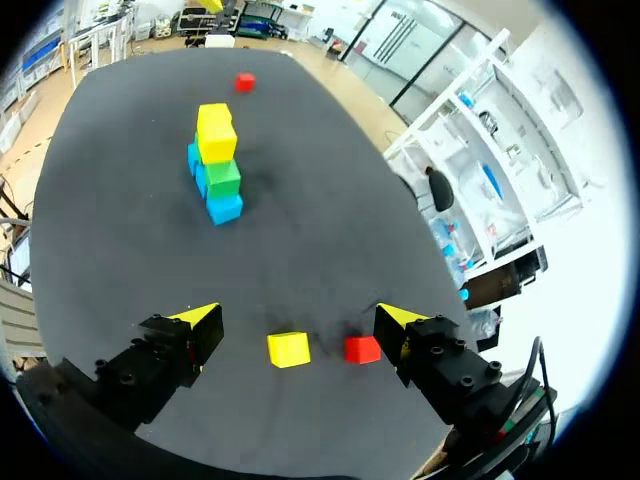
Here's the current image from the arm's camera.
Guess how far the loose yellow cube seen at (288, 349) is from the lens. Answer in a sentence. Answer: Relative to the camera, the loose yellow cube seen at (288, 349) sits at a depth of 16.7 centimetres.
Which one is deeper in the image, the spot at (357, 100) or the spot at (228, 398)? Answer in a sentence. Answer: In this photo, of the spot at (228, 398) and the spot at (357, 100), the more distant one is the spot at (357, 100).
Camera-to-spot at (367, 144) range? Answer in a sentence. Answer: The depth of the spot at (367, 144) is 42.9 centimetres.
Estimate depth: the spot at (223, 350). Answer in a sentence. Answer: Along the camera's viewing axis, the spot at (223, 350) is 16.9 centimetres out.
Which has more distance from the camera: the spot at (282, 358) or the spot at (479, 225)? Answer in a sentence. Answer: Seen from the camera, of the spot at (479, 225) and the spot at (282, 358) the further one is the spot at (479, 225).
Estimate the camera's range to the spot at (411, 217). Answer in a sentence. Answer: The range from the camera to the spot at (411, 217) is 38.3 centimetres.
